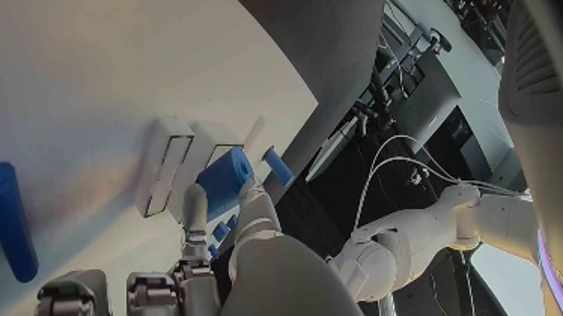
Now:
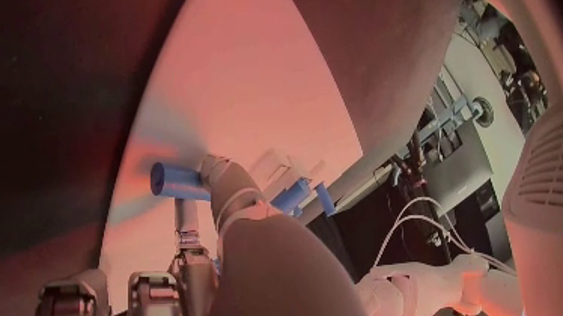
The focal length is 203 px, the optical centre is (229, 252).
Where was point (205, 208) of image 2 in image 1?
[104, 229]
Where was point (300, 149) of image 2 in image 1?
[213, 107]
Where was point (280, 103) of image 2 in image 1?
[127, 40]
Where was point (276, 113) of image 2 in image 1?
[129, 60]
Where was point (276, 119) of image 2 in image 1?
[136, 70]
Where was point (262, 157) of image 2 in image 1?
[148, 135]
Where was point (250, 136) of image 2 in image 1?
[103, 111]
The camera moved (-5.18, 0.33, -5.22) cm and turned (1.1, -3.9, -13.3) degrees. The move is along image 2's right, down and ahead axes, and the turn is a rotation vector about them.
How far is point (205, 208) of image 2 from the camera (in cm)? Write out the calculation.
Match in image 1: (104, 229)
Lens distortion: too large to triangulate
Depth by eye ≈ 18.5 cm
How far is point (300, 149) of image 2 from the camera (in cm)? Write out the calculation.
Match in image 1: (213, 107)
Lens distortion: too large to triangulate
Depth by eye ≈ 17.7 cm
